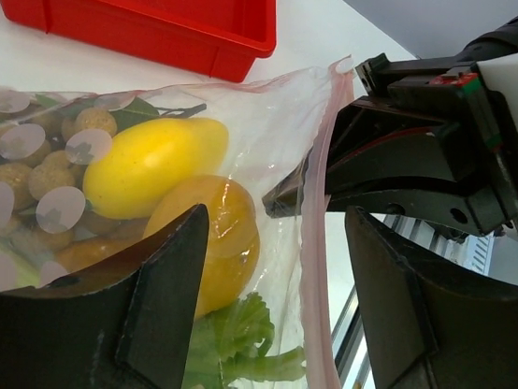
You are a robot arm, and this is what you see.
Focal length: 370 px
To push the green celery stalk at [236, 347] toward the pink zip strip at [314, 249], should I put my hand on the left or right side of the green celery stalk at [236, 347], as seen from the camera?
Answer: left
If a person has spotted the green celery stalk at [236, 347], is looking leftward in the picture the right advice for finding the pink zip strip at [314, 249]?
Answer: no
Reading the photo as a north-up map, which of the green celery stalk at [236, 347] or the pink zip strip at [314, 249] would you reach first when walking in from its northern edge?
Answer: the pink zip strip
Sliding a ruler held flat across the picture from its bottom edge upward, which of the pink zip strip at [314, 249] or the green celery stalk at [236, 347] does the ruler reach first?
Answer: the green celery stalk
